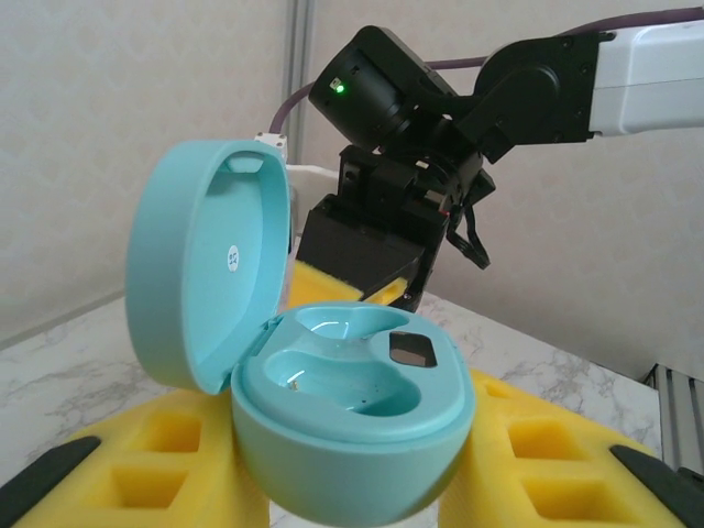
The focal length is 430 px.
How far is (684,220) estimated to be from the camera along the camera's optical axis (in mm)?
579

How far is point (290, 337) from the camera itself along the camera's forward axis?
8.0 cm

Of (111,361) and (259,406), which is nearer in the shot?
(259,406)

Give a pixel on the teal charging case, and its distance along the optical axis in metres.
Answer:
[352, 429], 0.053 metres

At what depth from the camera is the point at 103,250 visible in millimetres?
611

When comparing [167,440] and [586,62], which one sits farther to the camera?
[586,62]

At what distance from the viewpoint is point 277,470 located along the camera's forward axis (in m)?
0.06

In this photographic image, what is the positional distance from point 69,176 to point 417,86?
0.47 meters

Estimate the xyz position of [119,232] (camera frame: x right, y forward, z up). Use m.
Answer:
(-0.336, 0.622, 0.044)

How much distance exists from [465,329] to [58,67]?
2.076ft

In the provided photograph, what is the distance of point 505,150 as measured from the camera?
24.8 centimetres

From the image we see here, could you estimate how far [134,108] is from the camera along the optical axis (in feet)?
1.86

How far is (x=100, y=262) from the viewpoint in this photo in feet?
2.02

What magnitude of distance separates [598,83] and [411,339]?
0.22m

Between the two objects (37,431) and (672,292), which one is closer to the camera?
(37,431)

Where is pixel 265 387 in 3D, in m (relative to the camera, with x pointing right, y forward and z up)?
(-0.012, 0.062, -0.018)

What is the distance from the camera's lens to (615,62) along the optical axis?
0.729ft

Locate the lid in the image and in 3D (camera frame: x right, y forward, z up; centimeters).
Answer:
[209,275], at (-2.6, 7.8, -0.2)

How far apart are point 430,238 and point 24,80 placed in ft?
1.61
